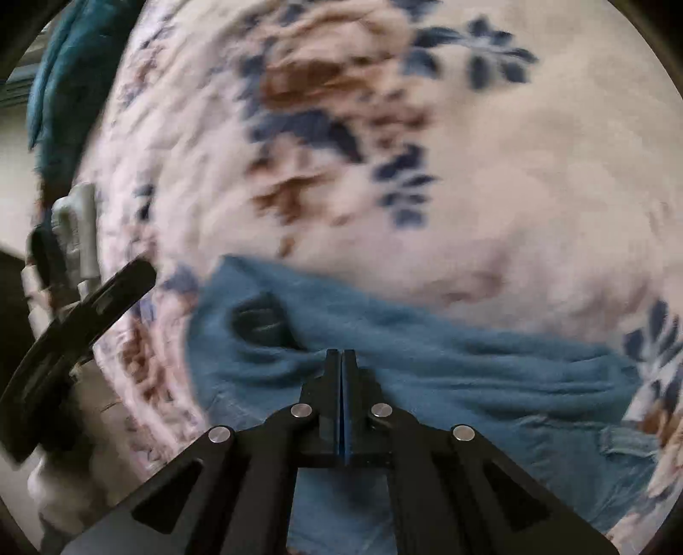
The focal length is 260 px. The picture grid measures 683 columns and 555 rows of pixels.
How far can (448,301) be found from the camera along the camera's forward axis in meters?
0.090

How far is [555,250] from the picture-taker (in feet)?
0.223

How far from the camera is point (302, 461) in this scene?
0.061 m

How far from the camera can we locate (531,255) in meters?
0.072

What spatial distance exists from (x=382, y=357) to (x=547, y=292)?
0.069m

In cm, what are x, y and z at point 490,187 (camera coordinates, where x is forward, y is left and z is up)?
(7.3, -5.1, 3.4)

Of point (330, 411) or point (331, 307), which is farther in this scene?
point (331, 307)

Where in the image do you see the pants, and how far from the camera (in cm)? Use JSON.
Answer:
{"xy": [448, 375], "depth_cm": 8.9}

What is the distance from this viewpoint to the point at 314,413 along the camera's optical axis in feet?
0.233

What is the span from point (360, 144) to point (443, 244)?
0.047m

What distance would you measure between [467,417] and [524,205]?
0.078 meters

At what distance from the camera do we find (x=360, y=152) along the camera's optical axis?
0.288ft

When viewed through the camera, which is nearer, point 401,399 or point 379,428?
point 379,428

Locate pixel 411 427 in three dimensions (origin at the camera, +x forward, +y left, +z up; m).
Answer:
(0.062, -0.020, -0.037)

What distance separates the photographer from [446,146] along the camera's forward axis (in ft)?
0.246

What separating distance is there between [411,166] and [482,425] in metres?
0.099

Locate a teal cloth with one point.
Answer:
[64,81]

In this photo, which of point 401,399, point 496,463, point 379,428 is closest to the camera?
point 496,463

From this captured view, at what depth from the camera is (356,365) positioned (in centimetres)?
9.4
